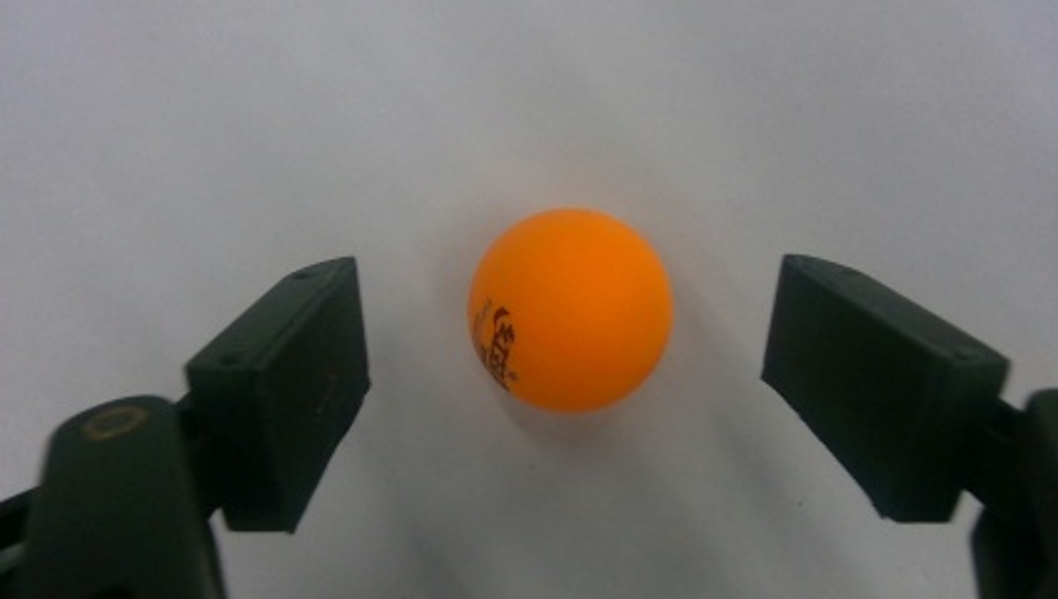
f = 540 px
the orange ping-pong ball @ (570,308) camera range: 9.3 cm
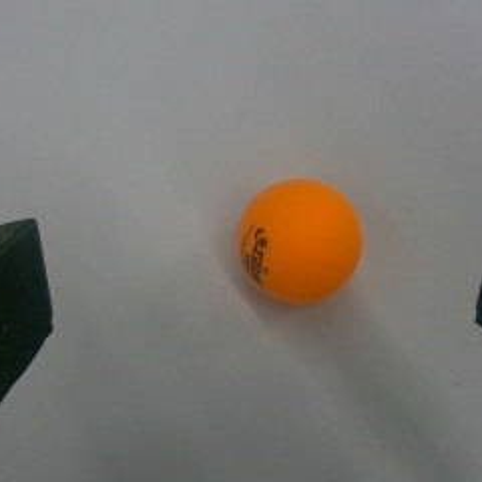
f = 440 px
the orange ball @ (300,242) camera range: 12.7 cm
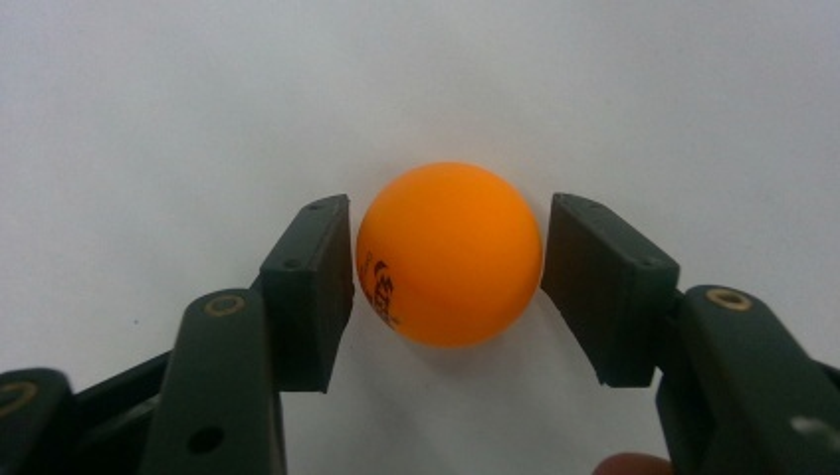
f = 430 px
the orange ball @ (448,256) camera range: 8.2 cm
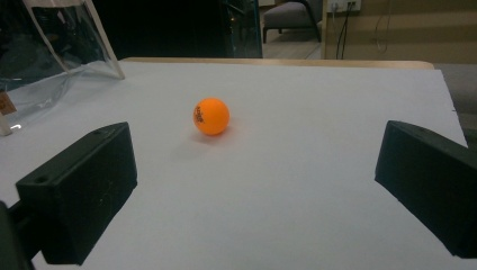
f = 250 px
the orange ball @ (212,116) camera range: 25.4 cm
